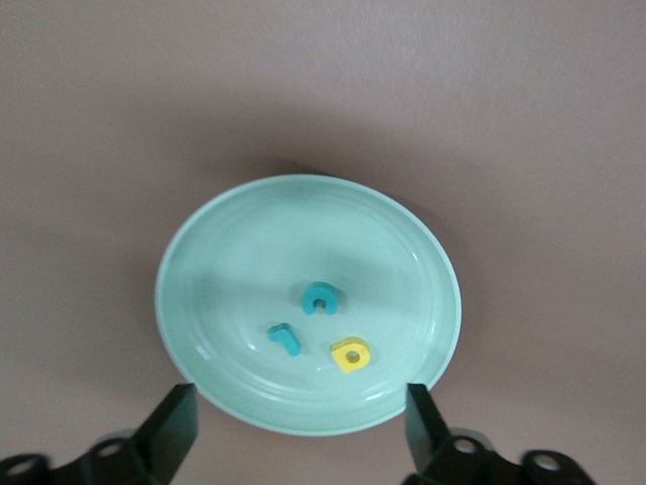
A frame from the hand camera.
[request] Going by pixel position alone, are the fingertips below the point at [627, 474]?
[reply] No.
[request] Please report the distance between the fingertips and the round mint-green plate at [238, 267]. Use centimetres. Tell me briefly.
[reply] Roughly 12.4 centimetres.
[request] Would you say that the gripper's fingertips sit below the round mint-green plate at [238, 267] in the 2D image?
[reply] Yes.
